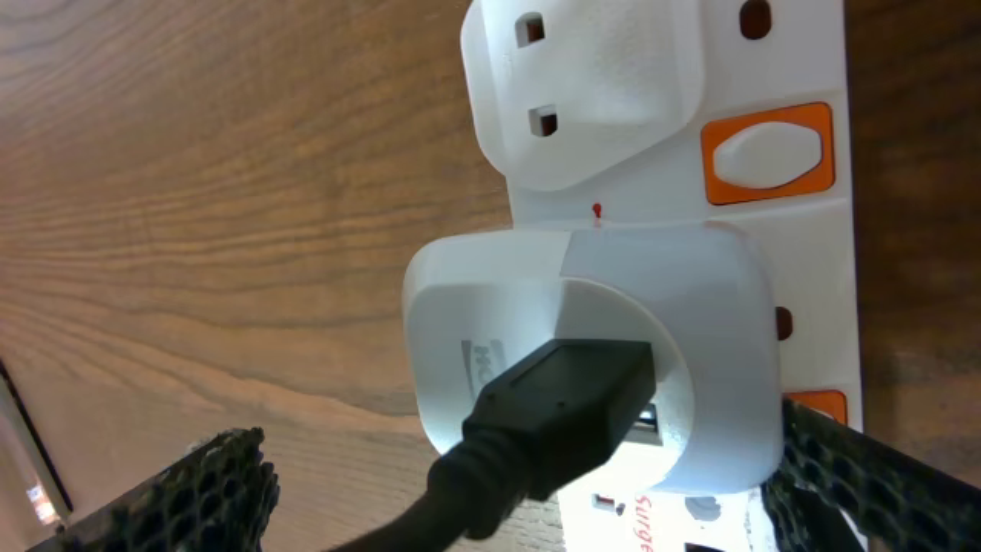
> Left/right offset of the orange switch at (754,151) with respect to the end effector? (in metres)
For the orange switch at (754,151): 0.047 metres right.
> What forward distance along the tool axis separates the fingertips from the orange switch at (754,151)? (in metres)
Roughly 0.017 metres ahead of the tips.
